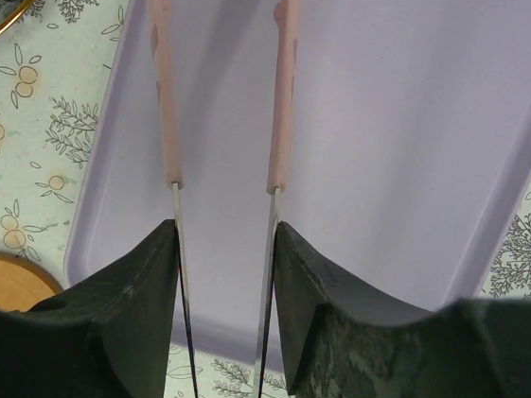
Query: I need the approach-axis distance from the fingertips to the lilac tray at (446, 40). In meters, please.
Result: 0.107 metres
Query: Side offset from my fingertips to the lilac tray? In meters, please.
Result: 0.113 metres right
